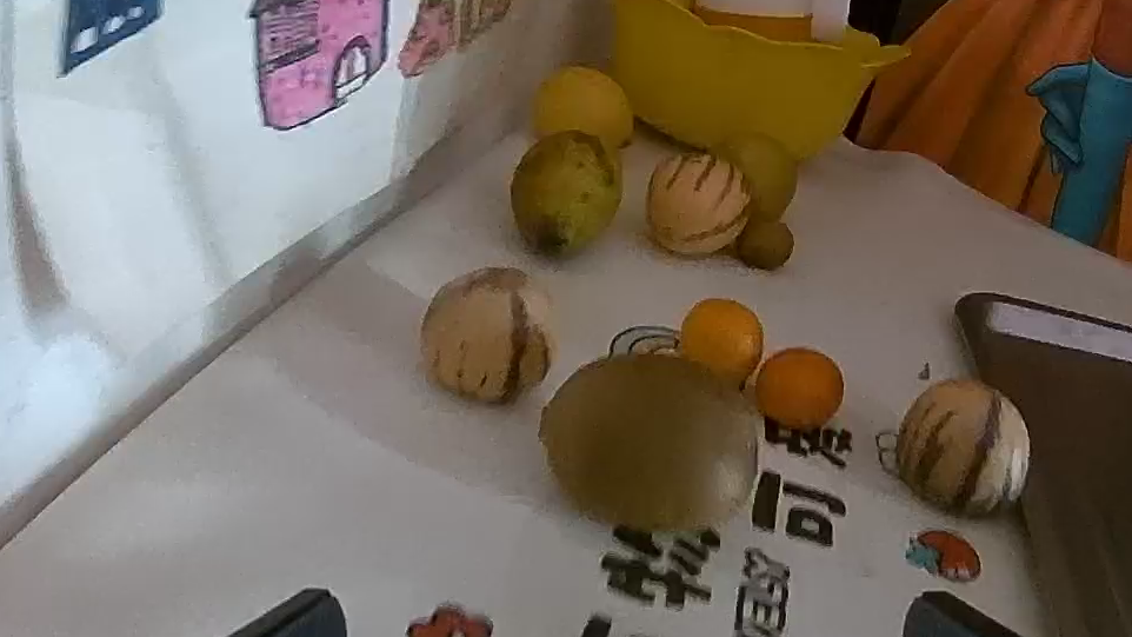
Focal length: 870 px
Question: Check whether the width of the small tan fruit at pixel (488, 322) is under 100 mm.
Answer: Yes

Question: Can you tell me which is farther away, the small tan fruit at pixel (488, 322) or the yellow bowl?
Answer: The yellow bowl

Question: Q: distance between the small tan fruit at pixel (488, 322) and the yellow bowl at pixel (698, 83)?
Answer: Roughly 297 mm

